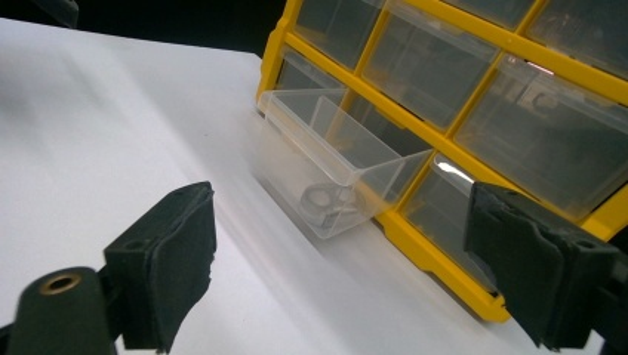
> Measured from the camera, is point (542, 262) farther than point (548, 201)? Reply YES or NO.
NO
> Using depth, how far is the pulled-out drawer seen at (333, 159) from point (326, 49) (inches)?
7.6in
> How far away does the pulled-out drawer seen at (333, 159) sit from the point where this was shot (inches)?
9.3in
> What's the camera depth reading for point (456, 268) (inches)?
11.9in
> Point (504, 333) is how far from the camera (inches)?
11.5in
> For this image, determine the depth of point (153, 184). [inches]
11.2in
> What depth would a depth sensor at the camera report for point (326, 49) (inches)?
14.7in
